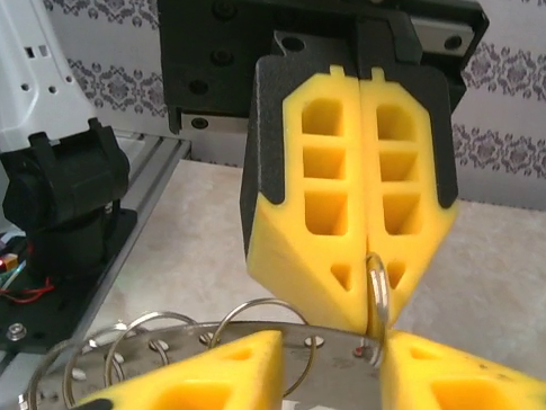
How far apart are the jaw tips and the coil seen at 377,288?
0.017 metres.

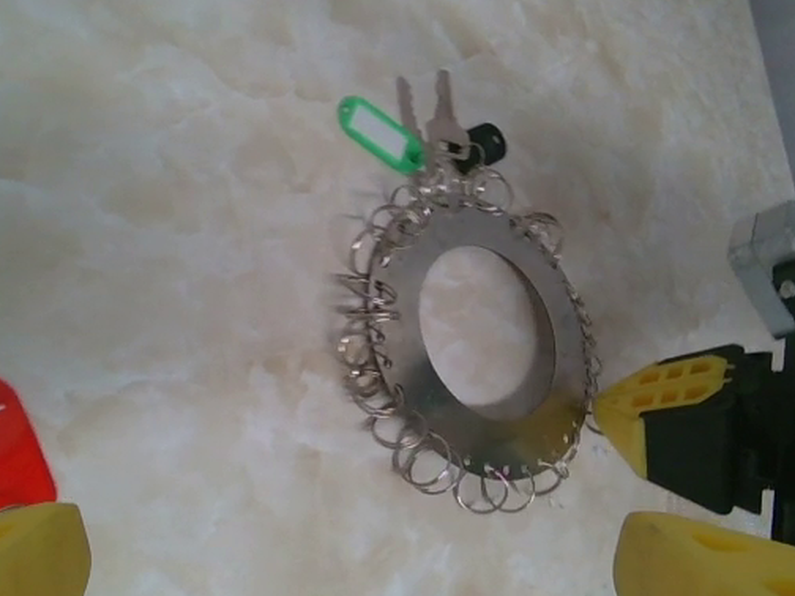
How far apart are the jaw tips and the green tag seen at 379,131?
0.234 metres.

